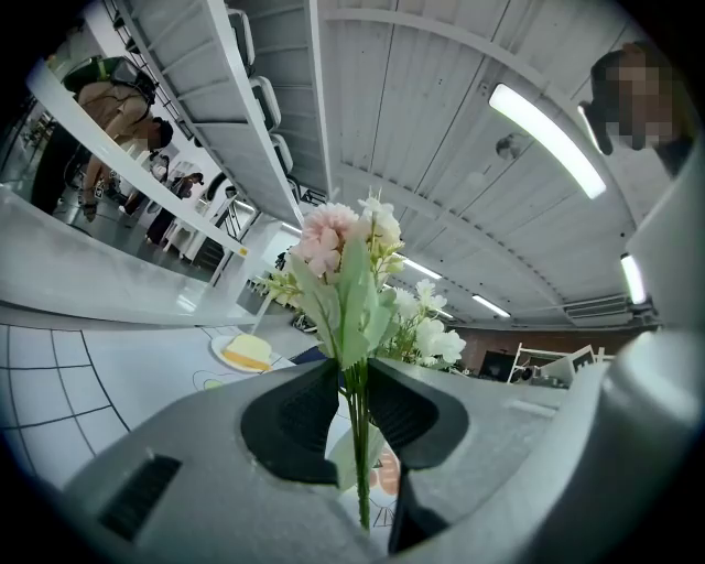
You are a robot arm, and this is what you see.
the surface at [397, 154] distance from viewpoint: 6ft
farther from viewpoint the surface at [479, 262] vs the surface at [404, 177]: the surface at [479, 262]
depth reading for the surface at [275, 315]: 12ft
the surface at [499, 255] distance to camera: 7ft
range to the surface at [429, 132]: 4ft
